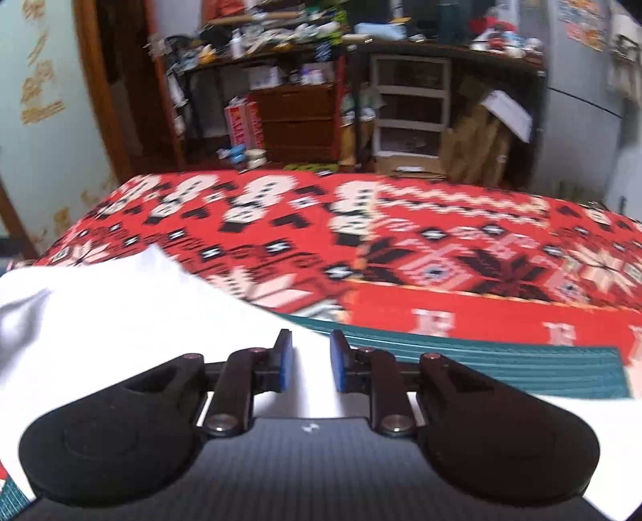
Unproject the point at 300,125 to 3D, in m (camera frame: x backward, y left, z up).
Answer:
(-1.612, 0.059, 0.818)

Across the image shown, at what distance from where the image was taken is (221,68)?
183.5 centimetres

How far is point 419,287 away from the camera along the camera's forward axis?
232 millimetres

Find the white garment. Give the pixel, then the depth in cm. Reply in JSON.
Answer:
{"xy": [120, 321], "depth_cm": 20.7}

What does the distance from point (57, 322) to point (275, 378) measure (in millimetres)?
263

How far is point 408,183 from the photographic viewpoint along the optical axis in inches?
14.78

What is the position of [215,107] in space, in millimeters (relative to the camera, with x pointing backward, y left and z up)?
(-2059, 757, 1264)

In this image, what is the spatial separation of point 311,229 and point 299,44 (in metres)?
1.523

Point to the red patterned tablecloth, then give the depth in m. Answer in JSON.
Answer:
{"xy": [401, 249], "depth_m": 0.273}

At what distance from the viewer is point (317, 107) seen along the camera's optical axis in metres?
1.499

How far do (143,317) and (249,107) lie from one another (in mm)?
1866

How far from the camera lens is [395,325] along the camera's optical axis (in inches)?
8.13

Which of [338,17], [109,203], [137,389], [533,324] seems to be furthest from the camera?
[338,17]

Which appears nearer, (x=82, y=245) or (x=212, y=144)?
(x=82, y=245)

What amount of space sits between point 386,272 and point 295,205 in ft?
0.498

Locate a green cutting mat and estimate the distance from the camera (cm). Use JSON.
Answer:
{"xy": [482, 361], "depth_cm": 16.9}

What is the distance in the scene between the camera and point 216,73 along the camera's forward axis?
186.4cm

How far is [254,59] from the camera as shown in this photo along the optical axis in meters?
1.468

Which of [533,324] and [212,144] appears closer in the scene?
[533,324]

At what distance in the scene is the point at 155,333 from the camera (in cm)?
19.7
